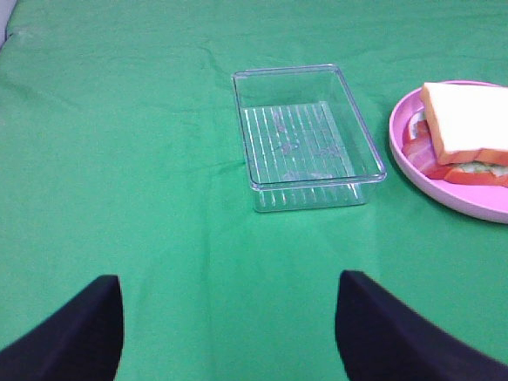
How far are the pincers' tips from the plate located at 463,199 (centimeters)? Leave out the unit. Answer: 37.8
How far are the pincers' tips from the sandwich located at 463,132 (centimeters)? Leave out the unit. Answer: 41.5
